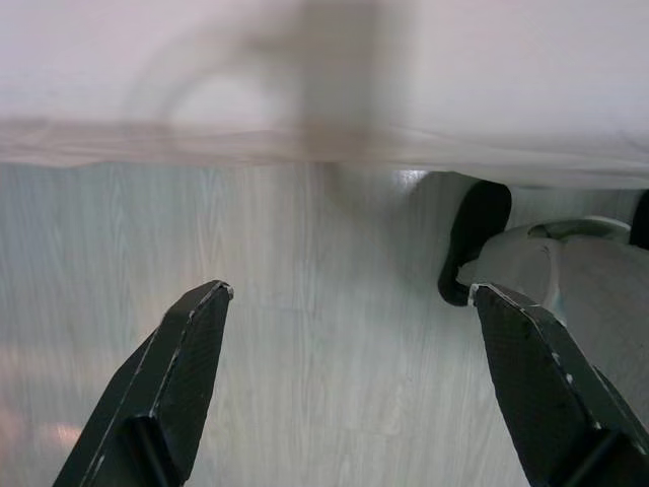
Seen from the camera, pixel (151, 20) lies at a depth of 0.17 m.
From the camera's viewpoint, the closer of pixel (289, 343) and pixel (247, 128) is pixel (247, 128).
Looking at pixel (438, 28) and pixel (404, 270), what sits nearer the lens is pixel (438, 28).
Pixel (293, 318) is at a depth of 0.67 m.
